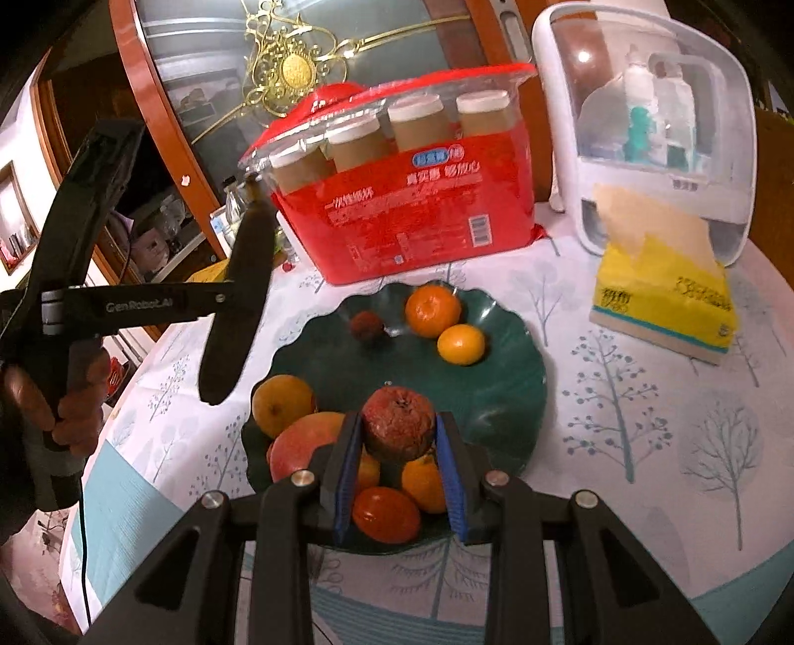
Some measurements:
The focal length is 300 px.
Prompt: Using a depth slice that isolates whichever of the yellow pear seen at [281, 402] and the tomato seen at [385, 514] is nearer, would the slice exclude the tomato seen at [385, 514]?
(A) yes (B) no
Response: (B)

Prompt: Taking image rows numbered from the top, is the row of the mango seen at [303, 442] minus the row of the small dark red fruit seen at [366, 325] positive or negative?
(A) negative (B) positive
Response: (B)

